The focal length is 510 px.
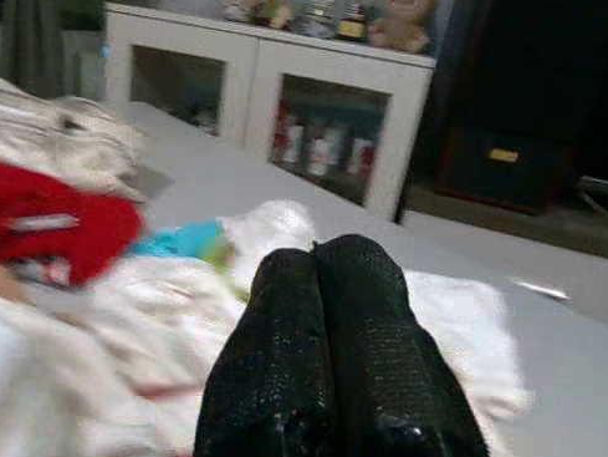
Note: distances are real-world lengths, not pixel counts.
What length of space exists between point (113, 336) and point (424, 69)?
0.946 metres

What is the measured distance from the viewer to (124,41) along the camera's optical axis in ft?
3.972

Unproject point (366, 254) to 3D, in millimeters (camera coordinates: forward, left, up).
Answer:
(89, -11, -5)

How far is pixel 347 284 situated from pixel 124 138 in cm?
52.3

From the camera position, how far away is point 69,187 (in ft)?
1.464

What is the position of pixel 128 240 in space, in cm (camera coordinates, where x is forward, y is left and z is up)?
(43.5, 15.5, -1.1)

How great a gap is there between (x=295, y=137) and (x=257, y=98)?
0.527 ft

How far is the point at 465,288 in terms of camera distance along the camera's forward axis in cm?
47.9

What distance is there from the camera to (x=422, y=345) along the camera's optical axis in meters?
0.066

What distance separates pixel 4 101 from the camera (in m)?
0.454

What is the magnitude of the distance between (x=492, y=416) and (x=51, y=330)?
11.14 inches

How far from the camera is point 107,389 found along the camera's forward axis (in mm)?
243

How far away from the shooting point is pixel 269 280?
0.083 m

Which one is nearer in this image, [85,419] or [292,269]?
[292,269]

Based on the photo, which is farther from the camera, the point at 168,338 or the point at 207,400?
the point at 168,338

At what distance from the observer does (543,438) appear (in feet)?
1.129

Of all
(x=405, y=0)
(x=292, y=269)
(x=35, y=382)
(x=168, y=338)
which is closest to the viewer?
(x=292, y=269)

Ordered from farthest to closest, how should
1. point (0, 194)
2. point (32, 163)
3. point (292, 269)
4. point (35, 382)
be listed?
1. point (32, 163)
2. point (0, 194)
3. point (35, 382)
4. point (292, 269)

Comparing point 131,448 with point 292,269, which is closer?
point 292,269

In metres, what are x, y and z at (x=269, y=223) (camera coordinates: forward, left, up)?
(0.458, 0.032, 0.005)

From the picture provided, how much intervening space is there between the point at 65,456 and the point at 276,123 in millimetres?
1076

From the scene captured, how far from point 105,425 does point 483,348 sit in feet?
0.967

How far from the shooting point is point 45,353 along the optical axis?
0.217 metres
